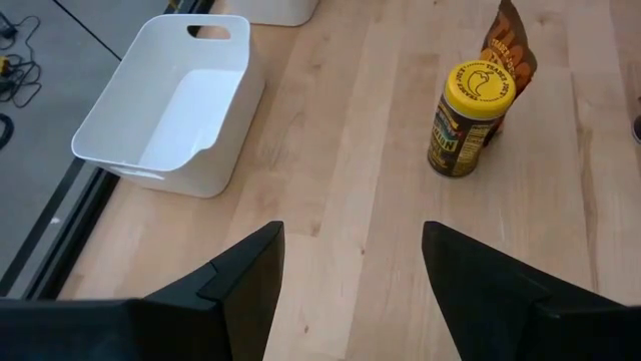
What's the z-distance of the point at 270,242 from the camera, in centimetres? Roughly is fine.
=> 9 cm
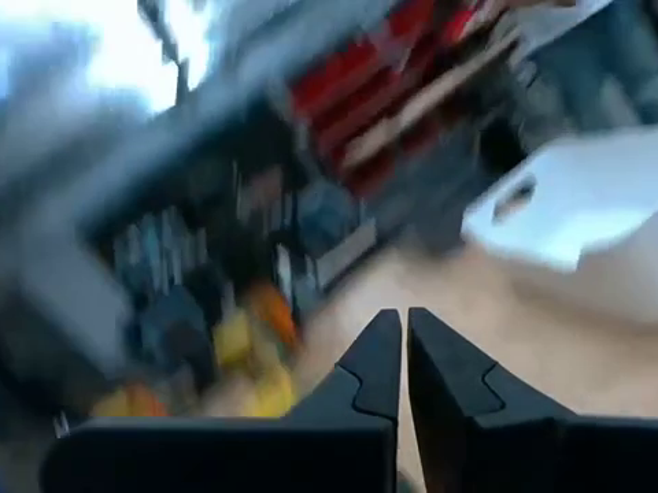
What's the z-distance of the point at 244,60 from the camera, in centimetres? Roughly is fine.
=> 219 cm
